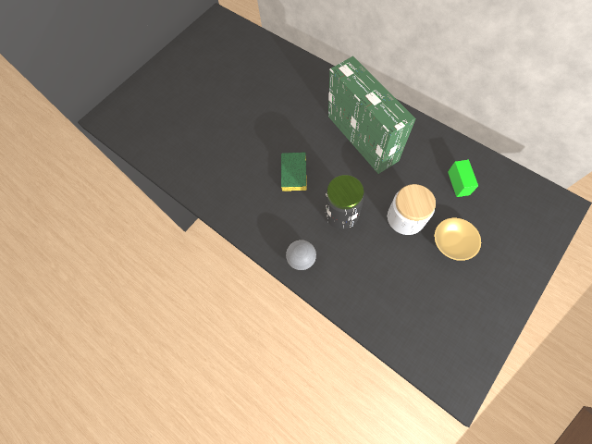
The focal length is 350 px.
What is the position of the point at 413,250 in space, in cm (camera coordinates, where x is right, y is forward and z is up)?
(26.9, 79.8, -6.4)

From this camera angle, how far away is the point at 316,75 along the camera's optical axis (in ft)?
3.302

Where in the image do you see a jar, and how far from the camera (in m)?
(343, 202), 0.716 m

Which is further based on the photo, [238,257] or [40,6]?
[238,257]

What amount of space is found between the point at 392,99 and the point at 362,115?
72mm

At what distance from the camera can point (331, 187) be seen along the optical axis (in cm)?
73.0

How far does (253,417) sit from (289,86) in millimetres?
1318

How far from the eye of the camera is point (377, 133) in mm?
767

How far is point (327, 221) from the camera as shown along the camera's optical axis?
82.7 centimetres

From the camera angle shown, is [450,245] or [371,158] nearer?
[450,245]

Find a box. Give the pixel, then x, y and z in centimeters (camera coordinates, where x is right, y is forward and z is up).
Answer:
[368,114], at (15.7, 75.6, 23.3)

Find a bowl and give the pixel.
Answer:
(457, 239)

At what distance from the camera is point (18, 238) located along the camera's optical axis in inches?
73.37

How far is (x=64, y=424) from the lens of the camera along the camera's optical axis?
1.516 metres

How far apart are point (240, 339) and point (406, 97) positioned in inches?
48.22

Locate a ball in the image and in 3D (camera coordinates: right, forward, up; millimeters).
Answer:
(301, 254), at (11, 742, -70)

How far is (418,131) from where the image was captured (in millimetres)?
915

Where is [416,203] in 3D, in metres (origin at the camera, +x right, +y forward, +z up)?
(0.254, 0.736, 0.038)

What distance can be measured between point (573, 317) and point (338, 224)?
1.427m

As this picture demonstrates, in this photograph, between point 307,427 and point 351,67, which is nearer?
point 351,67

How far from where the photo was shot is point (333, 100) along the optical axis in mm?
868
